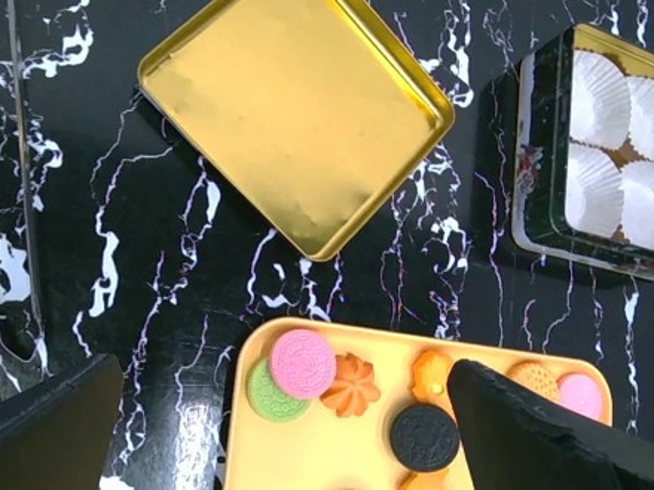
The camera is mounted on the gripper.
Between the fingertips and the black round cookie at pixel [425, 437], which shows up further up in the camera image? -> the fingertips
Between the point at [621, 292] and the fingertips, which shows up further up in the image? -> the point at [621, 292]
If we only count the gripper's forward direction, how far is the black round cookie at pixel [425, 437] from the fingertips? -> 101 mm
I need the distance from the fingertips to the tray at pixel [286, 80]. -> 308 mm
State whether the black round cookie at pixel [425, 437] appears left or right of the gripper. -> right
